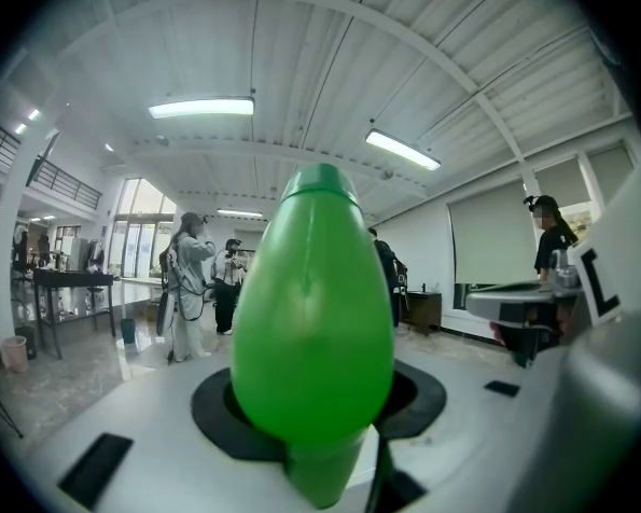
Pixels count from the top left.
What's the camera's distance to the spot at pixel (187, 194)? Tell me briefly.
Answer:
The spot at pixel (187, 194) lies at roughly 3221 mm from the camera.
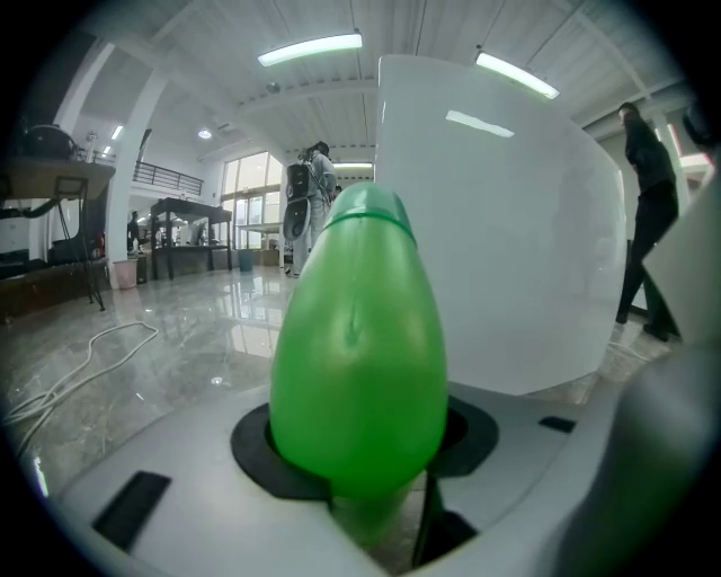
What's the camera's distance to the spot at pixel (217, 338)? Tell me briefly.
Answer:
The spot at pixel (217, 338) lies at roughly 393 mm from the camera.
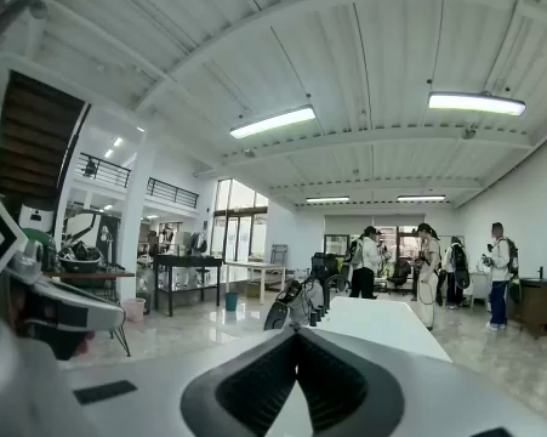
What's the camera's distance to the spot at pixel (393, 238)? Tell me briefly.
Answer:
The spot at pixel (393, 238) lies at roughly 4152 mm from the camera.
